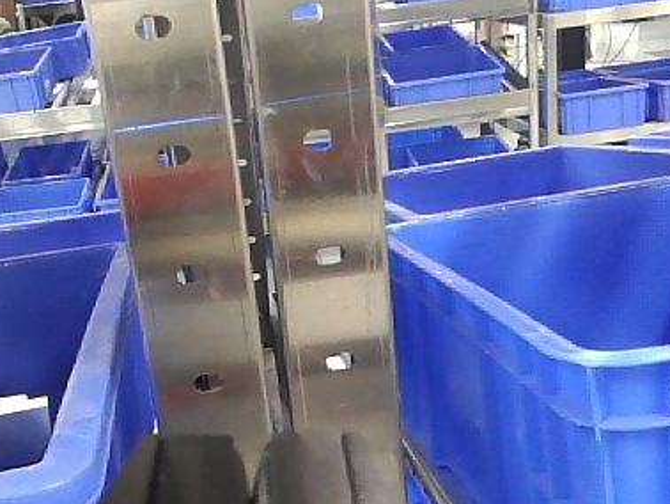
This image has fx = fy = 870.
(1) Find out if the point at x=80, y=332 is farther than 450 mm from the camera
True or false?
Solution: True
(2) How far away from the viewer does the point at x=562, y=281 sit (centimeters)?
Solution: Roughly 78.2 cm from the viewpoint.
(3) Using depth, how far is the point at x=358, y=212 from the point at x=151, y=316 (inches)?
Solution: I get 3.7 in.
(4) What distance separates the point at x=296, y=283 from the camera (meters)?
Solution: Estimated at 0.364 m.
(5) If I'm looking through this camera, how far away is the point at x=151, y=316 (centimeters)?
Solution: Maybe 34.5 cm.
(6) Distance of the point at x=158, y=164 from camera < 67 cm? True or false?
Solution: True
